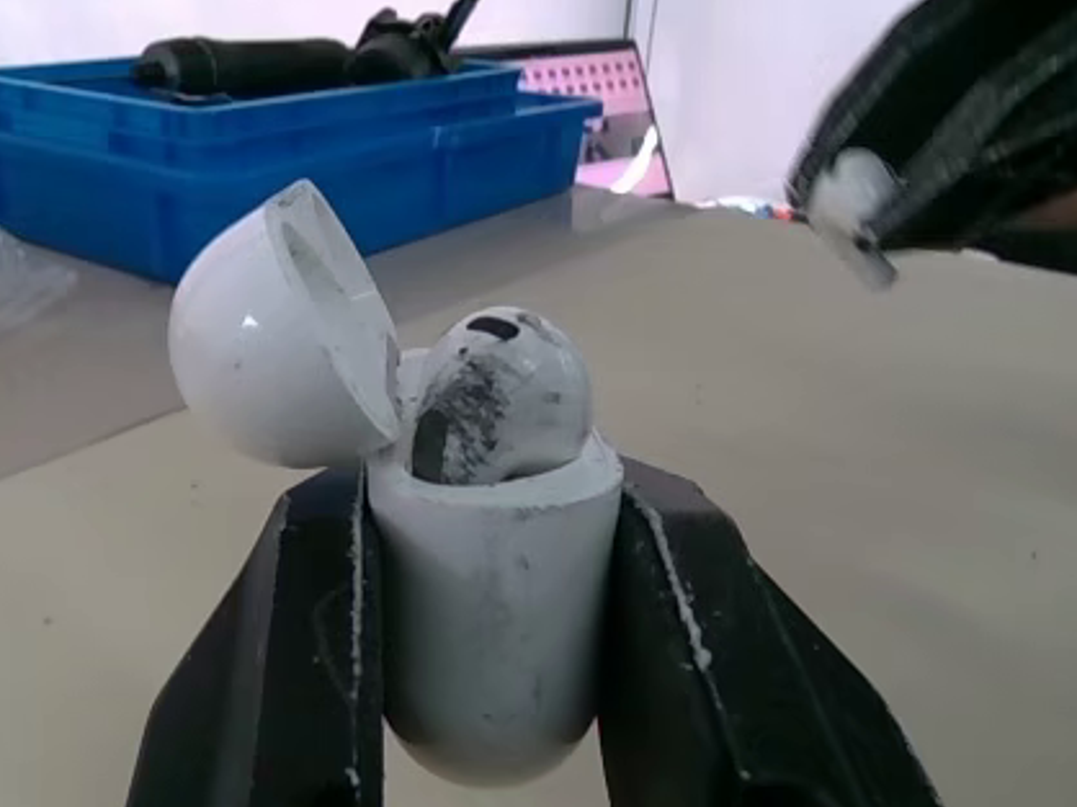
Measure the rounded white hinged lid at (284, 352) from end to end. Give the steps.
True size ≈ 2.0 cm
Edge pixels: (224, 231), (339, 461)
Size in pixels = √((339 - 224)² + (461 - 231)²) = 257 px
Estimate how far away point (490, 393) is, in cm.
8.1
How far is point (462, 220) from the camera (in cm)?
59.9
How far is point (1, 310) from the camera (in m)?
0.396
